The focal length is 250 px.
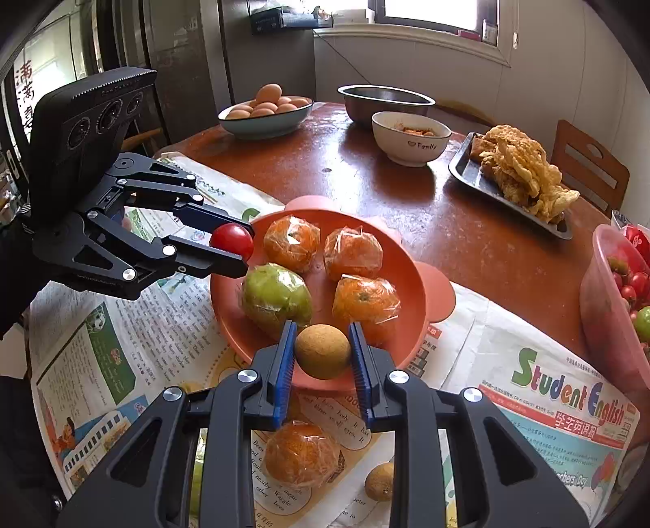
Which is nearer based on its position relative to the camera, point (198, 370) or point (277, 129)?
point (198, 370)

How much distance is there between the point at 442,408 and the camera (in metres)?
0.066

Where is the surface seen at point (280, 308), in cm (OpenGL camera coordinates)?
(-2.3, -2.2, -13.4)

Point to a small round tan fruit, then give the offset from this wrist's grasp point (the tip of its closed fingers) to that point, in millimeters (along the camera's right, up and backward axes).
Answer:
(323, 351), offset (-1, 0, 25)

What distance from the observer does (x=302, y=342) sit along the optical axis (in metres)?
0.109

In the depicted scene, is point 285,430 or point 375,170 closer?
point 285,430

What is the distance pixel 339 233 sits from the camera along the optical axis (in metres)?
0.174

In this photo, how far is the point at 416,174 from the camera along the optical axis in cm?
30.3

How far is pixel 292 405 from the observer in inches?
5.26

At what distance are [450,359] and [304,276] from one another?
0.407 feet

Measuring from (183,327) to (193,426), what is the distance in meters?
0.120

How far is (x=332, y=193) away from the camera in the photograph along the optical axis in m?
0.272

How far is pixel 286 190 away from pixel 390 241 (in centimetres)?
15.1

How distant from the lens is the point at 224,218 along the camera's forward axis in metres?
0.160

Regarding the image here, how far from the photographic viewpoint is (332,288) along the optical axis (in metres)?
0.184

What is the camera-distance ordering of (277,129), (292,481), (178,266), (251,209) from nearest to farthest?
(292,481), (178,266), (251,209), (277,129)

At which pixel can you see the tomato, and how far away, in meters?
(232, 241), 0.148 meters

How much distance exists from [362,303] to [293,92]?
1.160 m

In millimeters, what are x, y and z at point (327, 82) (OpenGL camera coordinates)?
(26, 938, -1009)
